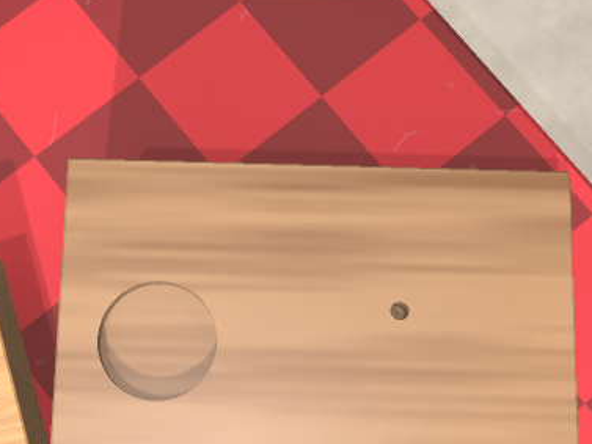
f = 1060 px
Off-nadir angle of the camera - 12°
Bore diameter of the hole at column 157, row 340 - 1 inch
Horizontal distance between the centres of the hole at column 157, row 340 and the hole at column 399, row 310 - 2 inches
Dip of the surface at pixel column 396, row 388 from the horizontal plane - 0°
